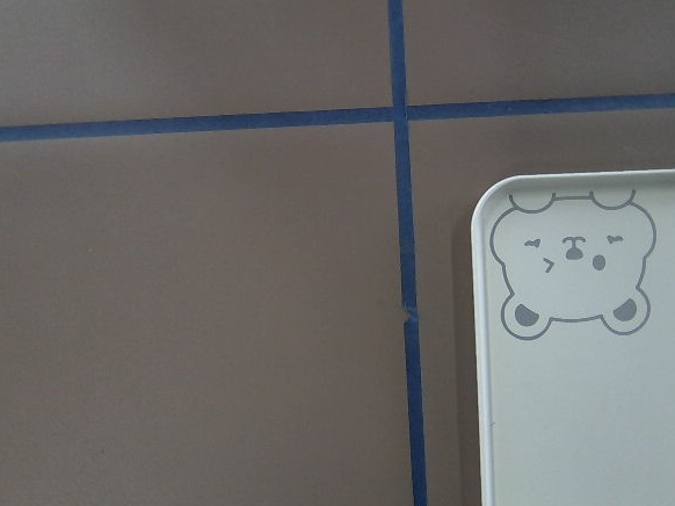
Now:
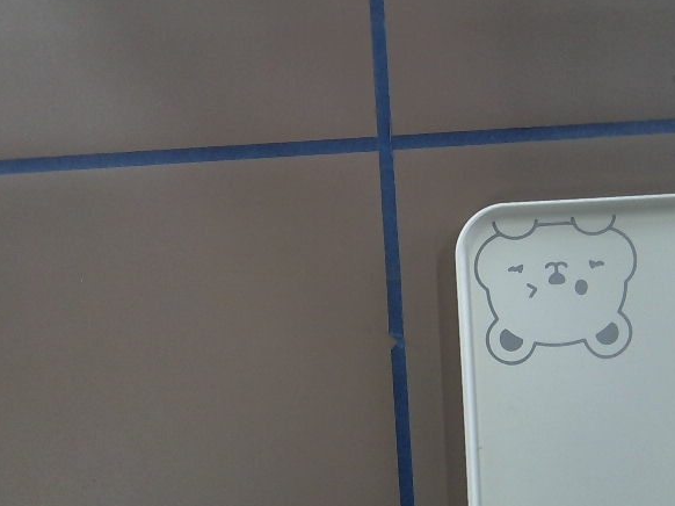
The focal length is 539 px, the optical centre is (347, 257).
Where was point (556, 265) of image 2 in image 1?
[573, 239]
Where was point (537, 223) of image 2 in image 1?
[555, 197]
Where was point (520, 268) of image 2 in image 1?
[537, 243]
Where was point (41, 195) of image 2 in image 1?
[50, 163]
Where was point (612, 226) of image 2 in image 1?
[632, 201]
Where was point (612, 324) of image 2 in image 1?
[630, 300]
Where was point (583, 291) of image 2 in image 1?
[601, 267]
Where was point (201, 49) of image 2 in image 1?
[213, 15]
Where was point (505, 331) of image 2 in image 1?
[520, 306]
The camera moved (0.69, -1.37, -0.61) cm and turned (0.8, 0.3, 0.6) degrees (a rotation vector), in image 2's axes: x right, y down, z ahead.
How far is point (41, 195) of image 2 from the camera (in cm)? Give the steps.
Match in image 1: (50, 163)
Lens distortion: small
Corrected for the turn = (50, 163) rotated by (-0.8, -0.3, -0.6) degrees = (46, 174)
Disparity in y = 174 - 195 = -21 px
Pixels from centre = 174 - 257 = -83 px
Depth = (focal length * move down - pixels from centre * move ahead) / disparity = (539 * (-1.37) - (-83) * (-0.61)) / (-21) = (-738.43 - 50.63) / (-21) = -789.06 / (-21) = 37.6 cm
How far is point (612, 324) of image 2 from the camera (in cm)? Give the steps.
Match in image 1: (630, 300)
Lens distortion: small
Corrected for the turn = (630, 300) rotated by (-0.8, -0.3, -0.6) degrees = (627, 305)
Disparity in y = 305 - 324 = -19 px
Pixels from centre = 305 - 257 = 48 px
Depth = (focal length * move down - pixels from centre * move ahead) / disparity = (539 * (-1.37) - 48 * (-0.61)) / (-19) = (-738.43 - (-29.28)) / (-19) = -709.15 / (-19) = 37.3 cm
